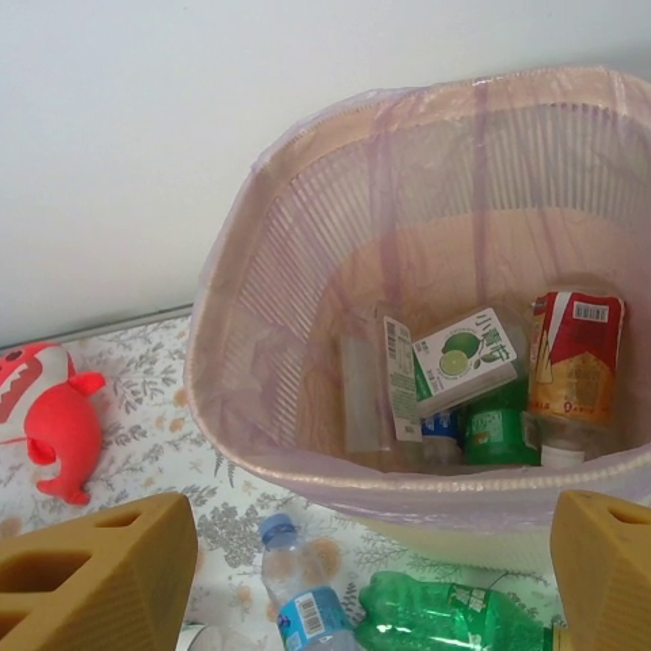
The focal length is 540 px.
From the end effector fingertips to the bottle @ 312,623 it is 35.9 cm.
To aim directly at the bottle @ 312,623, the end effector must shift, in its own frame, down.
